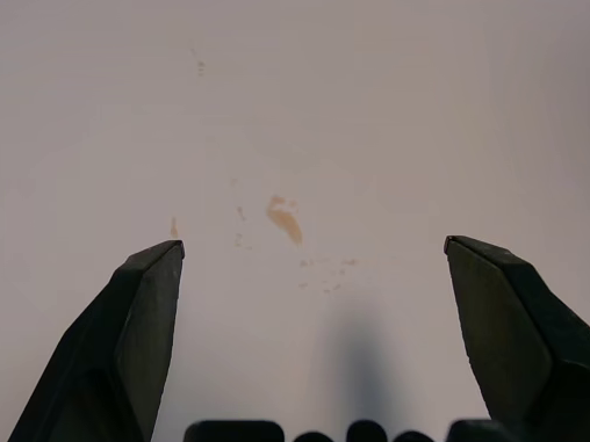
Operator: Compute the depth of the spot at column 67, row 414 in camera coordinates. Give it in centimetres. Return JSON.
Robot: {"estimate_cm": 6.7}
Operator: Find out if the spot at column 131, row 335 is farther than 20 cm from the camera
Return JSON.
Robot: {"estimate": false}
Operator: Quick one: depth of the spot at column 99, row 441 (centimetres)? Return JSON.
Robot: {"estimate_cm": 7.5}
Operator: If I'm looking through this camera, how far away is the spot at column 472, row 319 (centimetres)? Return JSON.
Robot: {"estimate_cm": 10.8}
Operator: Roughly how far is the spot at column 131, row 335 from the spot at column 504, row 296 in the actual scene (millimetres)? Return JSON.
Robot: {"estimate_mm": 73}
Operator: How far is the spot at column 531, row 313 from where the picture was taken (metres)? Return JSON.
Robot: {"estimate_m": 0.084}
